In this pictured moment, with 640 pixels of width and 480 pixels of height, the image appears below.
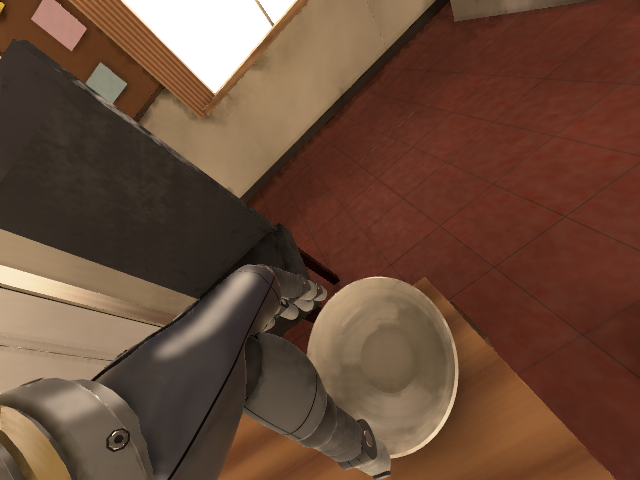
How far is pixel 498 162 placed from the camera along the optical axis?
1.121 meters

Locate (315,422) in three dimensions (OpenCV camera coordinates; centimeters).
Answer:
(-0.2, 7.5, 9.6)

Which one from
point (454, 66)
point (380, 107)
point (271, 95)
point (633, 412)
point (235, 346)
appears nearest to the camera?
point (235, 346)

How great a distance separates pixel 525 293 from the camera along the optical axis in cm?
81.8

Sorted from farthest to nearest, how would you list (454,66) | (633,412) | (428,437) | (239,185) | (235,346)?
(239,185)
(454,66)
(633,412)
(428,437)
(235,346)

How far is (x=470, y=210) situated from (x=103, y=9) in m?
2.438

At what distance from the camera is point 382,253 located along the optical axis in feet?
4.134

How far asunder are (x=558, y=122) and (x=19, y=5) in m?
3.063

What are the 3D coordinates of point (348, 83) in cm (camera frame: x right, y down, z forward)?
(29.1, -159.9, 239.1)

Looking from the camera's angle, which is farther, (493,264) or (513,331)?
(493,264)

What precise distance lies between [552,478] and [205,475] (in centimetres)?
23.0

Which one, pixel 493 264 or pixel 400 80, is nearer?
pixel 493 264

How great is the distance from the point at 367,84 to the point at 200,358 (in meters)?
2.899

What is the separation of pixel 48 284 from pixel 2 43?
1.775m

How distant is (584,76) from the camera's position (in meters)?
1.078

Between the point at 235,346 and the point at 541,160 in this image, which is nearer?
the point at 235,346

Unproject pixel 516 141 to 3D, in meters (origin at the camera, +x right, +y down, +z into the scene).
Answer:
(0.940, -0.471, 1.119)

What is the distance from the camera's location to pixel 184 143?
7.330 ft

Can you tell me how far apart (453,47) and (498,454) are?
2501 mm

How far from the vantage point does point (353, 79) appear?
2.384m

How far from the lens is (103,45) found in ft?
5.347

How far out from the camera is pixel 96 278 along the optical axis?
1140mm

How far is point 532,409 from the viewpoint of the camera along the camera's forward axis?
0.578 ft
